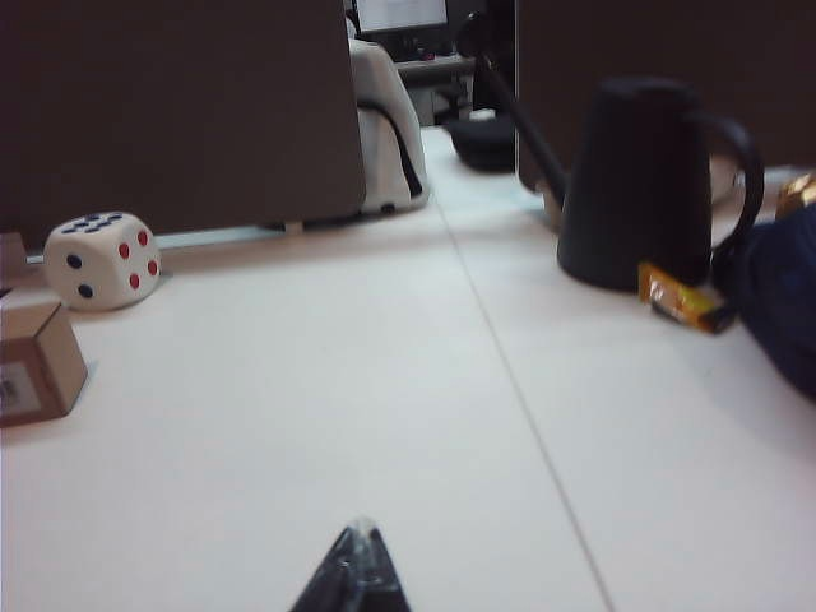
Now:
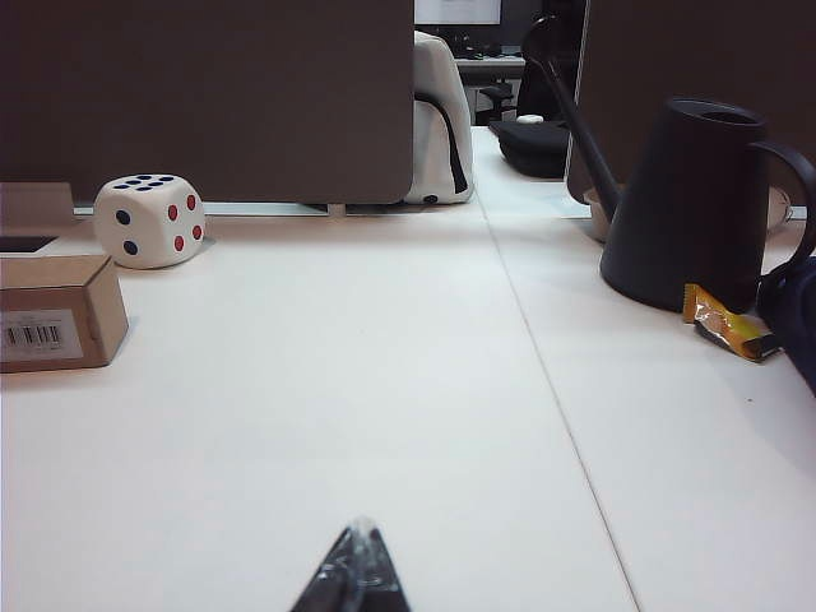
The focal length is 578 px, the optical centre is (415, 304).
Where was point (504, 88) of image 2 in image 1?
[456, 86]
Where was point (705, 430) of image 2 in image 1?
[667, 407]
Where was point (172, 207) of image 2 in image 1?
[123, 245]
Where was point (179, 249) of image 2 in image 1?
[135, 287]
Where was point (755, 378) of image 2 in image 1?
[713, 350]
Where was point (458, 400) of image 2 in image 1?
[423, 407]
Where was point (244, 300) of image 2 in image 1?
[204, 331]
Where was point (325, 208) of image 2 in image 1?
[283, 228]
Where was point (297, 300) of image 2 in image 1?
[259, 324]
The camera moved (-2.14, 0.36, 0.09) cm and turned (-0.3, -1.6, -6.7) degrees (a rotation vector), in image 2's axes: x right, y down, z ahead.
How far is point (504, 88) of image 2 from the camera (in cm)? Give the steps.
Match in image 1: (456, 86)
Lens distortion: small
Corrected for the turn = (456, 86) rotated by (0.3, 1.6, 6.7) degrees = (498, 89)
Shift in x = 498 - 504 = -6 px, too small to triangulate
Depth ≈ 321.9 cm
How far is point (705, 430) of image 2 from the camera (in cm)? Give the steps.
Match in image 1: (667, 407)
Lens distortion: small
Corrected for the turn = (667, 407) rotated by (0.3, 1.6, 6.7) degrees = (672, 435)
Shift in x = 672 - 705 = -33 px
Pixels from centre = 672 - 415 = 257 px
Depth = (focal length × move right - pixels from centre × move ahead) / shift = (578 × (-2.14) - 257 × 0.09) / (-33) = (-1236.92 - 23.13) / (-33) = -1260.05 / (-33) = 38.2 cm
